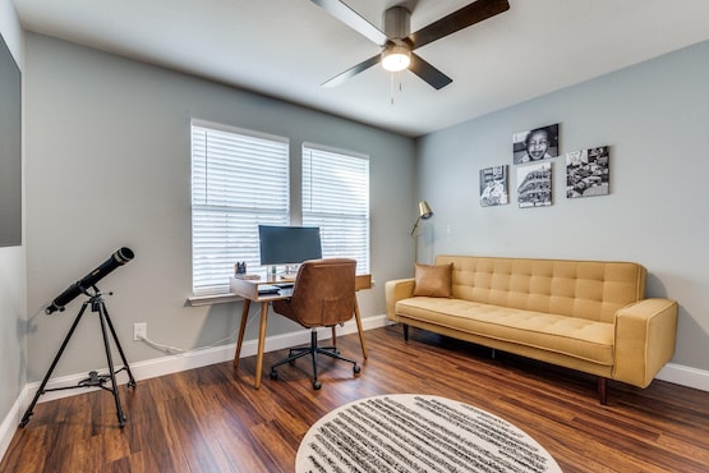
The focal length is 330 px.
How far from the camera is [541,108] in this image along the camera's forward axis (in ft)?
10.6

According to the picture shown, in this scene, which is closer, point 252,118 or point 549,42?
point 549,42

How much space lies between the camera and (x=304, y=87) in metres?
2.96

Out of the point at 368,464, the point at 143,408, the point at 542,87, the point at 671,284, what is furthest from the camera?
the point at 542,87

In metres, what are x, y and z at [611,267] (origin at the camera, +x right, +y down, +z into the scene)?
(2.06, 0.26, 2.69)

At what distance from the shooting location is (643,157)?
8.77ft

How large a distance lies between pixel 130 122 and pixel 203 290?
143 centimetres

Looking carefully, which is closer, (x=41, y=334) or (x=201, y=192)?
(x=41, y=334)

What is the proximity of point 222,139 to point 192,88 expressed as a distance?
46 cm

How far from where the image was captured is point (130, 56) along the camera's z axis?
2440mm

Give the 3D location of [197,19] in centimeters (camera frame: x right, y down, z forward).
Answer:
(-99, -135, 204)

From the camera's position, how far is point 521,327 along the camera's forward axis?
2495 millimetres

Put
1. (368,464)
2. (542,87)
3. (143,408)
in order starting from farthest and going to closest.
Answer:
(542,87) > (143,408) > (368,464)

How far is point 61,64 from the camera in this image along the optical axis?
86.6 inches

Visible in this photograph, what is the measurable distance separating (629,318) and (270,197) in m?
2.87

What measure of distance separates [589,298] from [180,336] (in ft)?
11.1

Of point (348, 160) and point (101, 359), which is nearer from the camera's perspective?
point (101, 359)

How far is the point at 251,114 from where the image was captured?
9.93 ft

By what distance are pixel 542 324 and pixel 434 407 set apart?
1.12m

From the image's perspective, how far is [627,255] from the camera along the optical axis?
274cm

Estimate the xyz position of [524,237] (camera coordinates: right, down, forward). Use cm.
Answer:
(172, 1, 338)

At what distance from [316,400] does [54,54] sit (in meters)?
2.94

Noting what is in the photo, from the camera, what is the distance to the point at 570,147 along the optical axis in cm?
305
